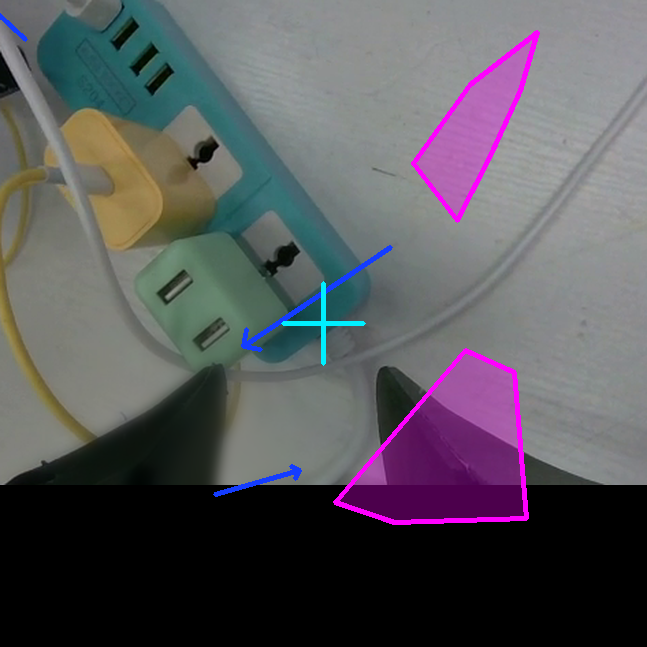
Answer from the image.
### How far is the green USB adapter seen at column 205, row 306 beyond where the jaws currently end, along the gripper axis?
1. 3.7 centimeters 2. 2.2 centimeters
2. 2.2 centimeters

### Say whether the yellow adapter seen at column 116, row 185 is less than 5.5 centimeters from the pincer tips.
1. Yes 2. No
2. No

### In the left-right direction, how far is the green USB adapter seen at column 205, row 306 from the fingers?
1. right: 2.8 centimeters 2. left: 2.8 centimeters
2. left: 2.8 centimeters

